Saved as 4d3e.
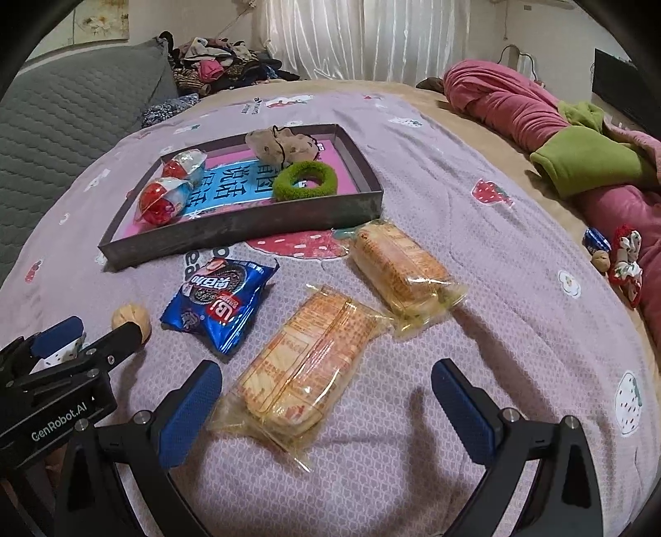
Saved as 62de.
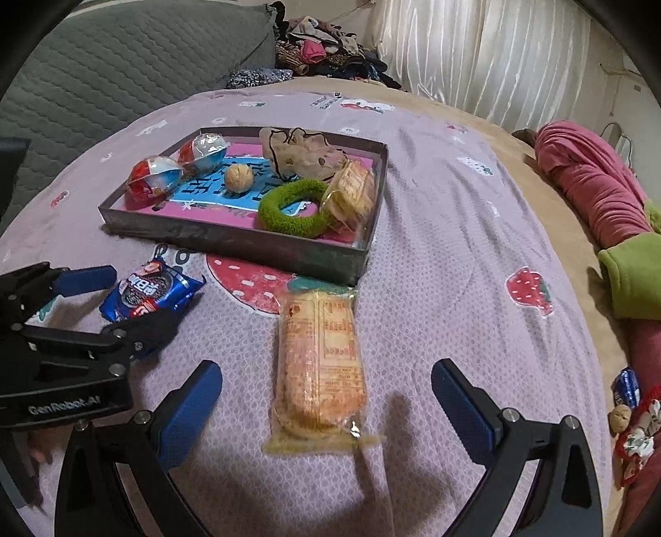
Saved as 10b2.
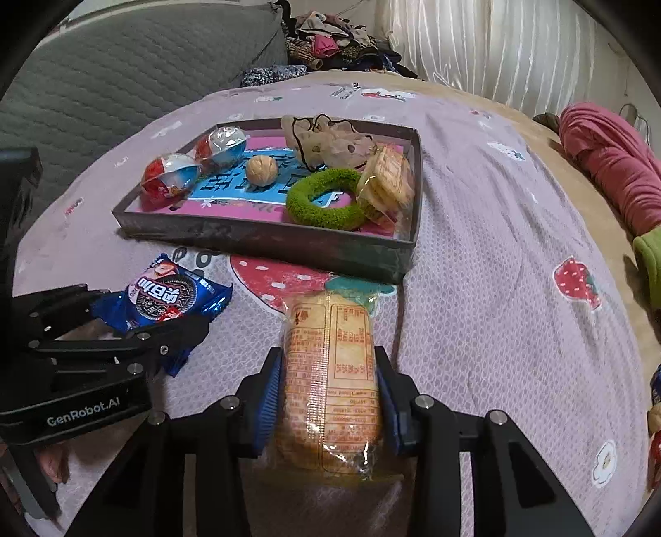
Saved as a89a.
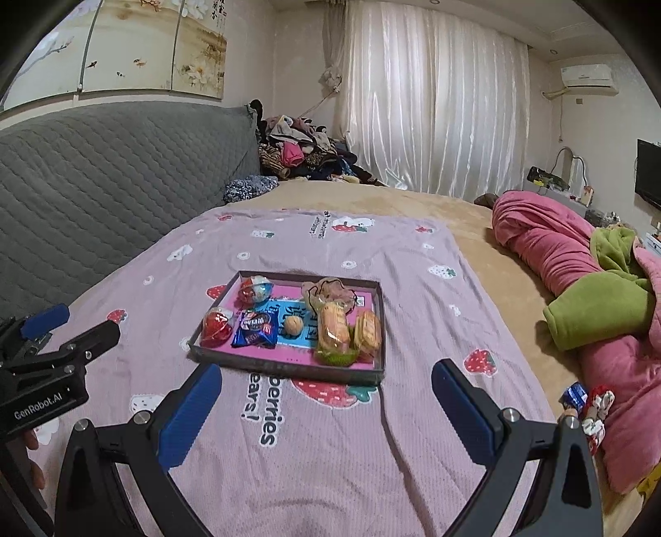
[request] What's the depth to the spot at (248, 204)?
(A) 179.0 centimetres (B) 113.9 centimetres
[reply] (B) 113.9 centimetres
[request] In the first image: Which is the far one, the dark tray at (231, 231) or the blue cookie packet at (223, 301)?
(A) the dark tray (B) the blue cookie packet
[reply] (A) the dark tray
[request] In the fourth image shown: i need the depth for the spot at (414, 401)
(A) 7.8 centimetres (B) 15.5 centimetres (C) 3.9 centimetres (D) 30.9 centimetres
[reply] (D) 30.9 centimetres
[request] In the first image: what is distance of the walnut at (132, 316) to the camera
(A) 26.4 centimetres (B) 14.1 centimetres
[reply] (B) 14.1 centimetres
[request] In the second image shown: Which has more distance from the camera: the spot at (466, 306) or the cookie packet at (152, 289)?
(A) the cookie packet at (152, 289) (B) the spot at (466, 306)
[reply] (B) the spot at (466, 306)
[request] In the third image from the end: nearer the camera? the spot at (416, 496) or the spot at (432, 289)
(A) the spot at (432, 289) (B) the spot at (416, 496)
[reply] (B) the spot at (416, 496)
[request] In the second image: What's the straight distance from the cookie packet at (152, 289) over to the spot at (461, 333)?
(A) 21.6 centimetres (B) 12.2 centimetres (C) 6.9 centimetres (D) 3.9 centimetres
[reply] (A) 21.6 centimetres
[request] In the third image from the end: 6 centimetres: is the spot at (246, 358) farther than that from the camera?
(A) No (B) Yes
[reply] (B) Yes
